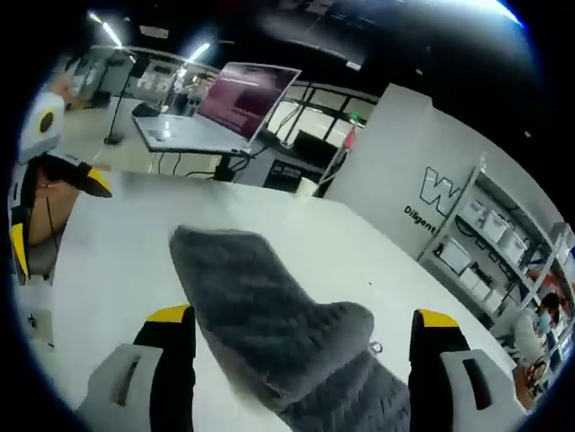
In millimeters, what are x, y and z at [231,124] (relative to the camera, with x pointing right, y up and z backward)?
(-174, 264, -438)

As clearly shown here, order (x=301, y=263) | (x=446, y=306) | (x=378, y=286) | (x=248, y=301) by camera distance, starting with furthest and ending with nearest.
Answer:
(x=446, y=306) → (x=378, y=286) → (x=301, y=263) → (x=248, y=301)

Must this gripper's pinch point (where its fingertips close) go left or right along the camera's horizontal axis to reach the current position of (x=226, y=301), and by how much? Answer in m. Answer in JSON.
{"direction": "left", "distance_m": 0.095}

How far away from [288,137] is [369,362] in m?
4.55

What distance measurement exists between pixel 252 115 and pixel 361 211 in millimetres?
2439

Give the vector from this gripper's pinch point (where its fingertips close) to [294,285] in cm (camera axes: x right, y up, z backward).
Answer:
(-1.5, -4.3, -16.2)

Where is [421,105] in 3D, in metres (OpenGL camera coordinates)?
(1.785, 1.677, -1.886)

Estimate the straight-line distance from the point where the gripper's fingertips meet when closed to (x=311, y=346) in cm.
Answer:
6.5

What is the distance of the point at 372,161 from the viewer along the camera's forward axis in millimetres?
2441

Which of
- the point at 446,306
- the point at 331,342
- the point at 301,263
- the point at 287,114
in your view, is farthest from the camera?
the point at 287,114

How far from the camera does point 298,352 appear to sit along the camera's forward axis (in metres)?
0.14

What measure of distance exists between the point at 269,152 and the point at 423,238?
221.1 cm

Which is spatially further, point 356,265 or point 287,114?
point 287,114

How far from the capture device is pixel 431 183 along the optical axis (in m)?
2.00

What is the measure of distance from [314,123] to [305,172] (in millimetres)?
1906

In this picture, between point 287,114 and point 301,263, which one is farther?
point 287,114

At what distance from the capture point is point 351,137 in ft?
7.70

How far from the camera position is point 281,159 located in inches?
84.08

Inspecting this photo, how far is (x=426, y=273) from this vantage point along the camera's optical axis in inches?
30.14

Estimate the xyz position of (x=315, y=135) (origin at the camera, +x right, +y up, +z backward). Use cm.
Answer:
(40.3, 184.6, -368.9)

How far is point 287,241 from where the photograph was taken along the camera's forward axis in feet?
1.39

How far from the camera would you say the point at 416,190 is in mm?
2140

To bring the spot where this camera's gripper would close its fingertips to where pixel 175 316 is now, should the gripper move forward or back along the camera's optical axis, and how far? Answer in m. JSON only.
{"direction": "back", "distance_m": 0.053}

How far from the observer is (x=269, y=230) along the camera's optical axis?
16.86 inches

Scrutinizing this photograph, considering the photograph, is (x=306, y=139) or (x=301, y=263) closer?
(x=301, y=263)

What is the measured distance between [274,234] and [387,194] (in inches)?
94.07

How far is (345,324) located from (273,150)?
2069 millimetres
